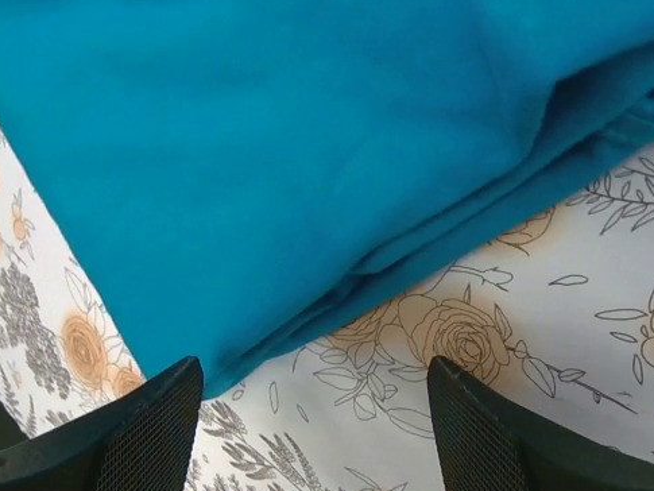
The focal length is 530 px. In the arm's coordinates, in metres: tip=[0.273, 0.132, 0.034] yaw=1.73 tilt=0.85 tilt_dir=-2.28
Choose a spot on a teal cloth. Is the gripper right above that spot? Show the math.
Teal cloth: pixel (256, 151)
Spot straight below the gripper: (363, 343)
Error right in the image ≈ -0.017 m
Error up in the image ≈ 0.058 m
Image right, in the arm's axes = (cos(yaw), sin(yaw)) = (cos(1.73), sin(1.73)) = (-0.159, 0.987)
Image up, in the arm's axes = (-sin(yaw), cos(yaw)) = (-0.987, -0.159)
Move = error right × image right + error up × image up = -0.017 × (-0.159, 0.987) + 0.058 × (-0.987, -0.159) = (-0.055, -0.026) m
New position = tip + move = (0.273, 0.132) + (-0.055, -0.026) = (0.218, 0.106) m
Distance to move = √((-0.055)² + (-0.026)²) = 0.061 m
Lined up (within 0.02 m)? 0.061 ≥ 0.02, so no
